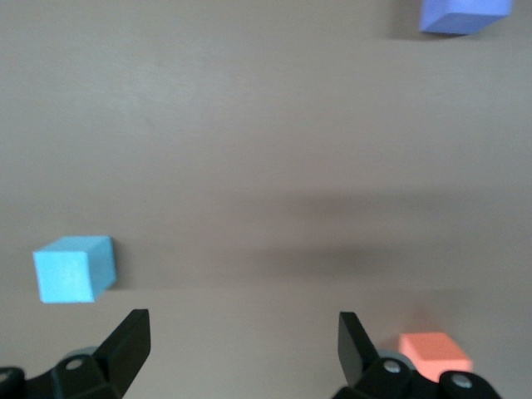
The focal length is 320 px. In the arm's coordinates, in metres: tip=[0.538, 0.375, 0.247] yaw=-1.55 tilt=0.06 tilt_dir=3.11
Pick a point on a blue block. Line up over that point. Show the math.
Blue block: at (75, 266)
Going straight down, the gripper lands at: (258, 213)
Error right in the image: about -0.204 m
Error up in the image: about -0.046 m
Image right, in the arm's axes = (cos(yaw), sin(yaw)) = (cos(-1.55), sin(-1.55)) = (0.021, -1.000)
Image up, in the arm's axes = (-sin(yaw), cos(yaw)) = (1.000, 0.021)
Move = error right * image right + error up * image up = -0.204 * (0.021, -1.000) + (-0.046) * (1.000, 0.021) = (-0.050, 0.203) m
New position = tip + move = (0.538, 0.375) + (-0.050, 0.203) = (0.488, 0.578) m
Distance to move = sqrt((-0.050)^2 + 0.203^2) = 0.209 m
Lined up already (within 0.02 m)? 0.209 >= 0.02, so no
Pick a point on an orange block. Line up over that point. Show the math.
Orange block: at (433, 352)
Going straight down, the gripper lands at: (258, 213)
Error right in the image: about 0.221 m
Error up in the image: about -0.178 m
Image right, in the arm's axes = (cos(yaw), sin(yaw)) = (cos(-1.55), sin(-1.55)) = (0.021, -1.000)
Image up, in the arm's axes = (-sin(yaw), cos(yaw)) = (1.000, 0.021)
Move = error right * image right + error up * image up = 0.221 * (0.021, -1.000) + (-0.178) * (1.000, 0.021) = (-0.173, -0.225) m
New position = tip + move = (0.538, 0.375) + (-0.173, -0.225) = (0.365, 0.150) m
Distance to move = sqrt((-0.173)^2 + (-0.225)^2) = 0.284 m
Lined up already (within 0.02 m)? 0.284 >= 0.02, so no
